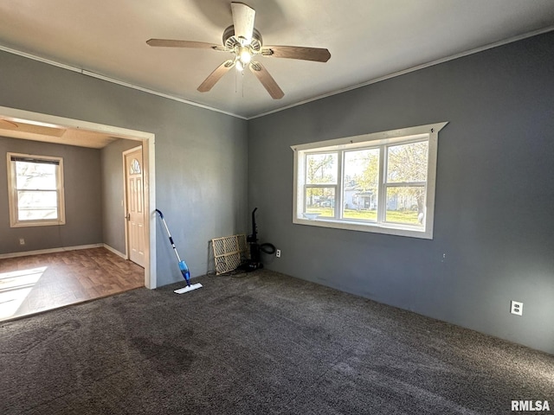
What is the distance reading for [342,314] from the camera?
2.90 m

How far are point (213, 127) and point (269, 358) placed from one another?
3.55 meters

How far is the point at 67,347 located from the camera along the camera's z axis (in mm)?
2217

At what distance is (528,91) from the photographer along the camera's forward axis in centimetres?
223

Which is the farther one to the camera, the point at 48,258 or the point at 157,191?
the point at 48,258

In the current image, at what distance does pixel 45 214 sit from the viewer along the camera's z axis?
5.75 meters

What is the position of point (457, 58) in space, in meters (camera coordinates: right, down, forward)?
(1.85, -1.53, 2.55)

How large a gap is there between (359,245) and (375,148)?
4.34 ft

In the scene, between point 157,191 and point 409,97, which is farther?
point 157,191

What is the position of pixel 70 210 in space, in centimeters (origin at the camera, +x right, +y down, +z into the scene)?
(-502, 7, 604)

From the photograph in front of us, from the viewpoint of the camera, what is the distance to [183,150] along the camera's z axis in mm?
3873

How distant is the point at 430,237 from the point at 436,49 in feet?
6.34

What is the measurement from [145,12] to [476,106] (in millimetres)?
3118

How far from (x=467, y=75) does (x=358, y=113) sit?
116cm

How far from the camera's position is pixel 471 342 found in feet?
7.73

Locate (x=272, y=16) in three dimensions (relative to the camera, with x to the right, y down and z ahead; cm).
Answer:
(-4, -154, 200)

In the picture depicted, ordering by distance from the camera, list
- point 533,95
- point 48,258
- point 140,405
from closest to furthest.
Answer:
point 140,405
point 533,95
point 48,258

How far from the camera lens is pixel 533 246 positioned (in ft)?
7.38

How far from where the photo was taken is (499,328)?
2.43 m

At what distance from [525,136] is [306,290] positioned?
2.93 meters

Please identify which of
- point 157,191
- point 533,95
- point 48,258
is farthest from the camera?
point 48,258

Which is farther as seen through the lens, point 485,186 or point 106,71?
point 106,71

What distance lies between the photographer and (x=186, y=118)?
389 centimetres
